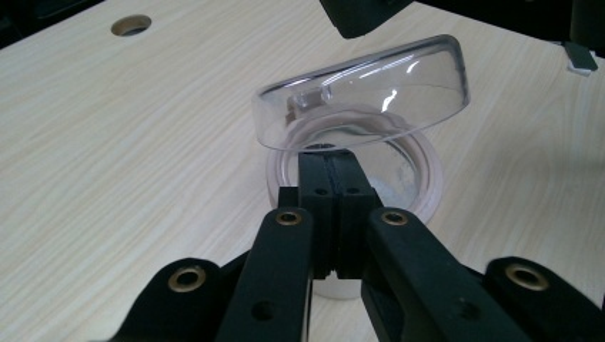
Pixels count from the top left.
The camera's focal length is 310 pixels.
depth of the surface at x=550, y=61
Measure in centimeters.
The depth is 32.5 cm.
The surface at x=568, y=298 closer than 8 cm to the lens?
Yes
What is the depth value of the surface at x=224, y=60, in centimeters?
33.8 cm from the camera.
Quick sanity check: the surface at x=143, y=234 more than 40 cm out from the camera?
No
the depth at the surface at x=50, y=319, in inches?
It's 7.6 in away.
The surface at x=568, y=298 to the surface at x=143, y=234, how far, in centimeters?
I'd say 23.6 cm.
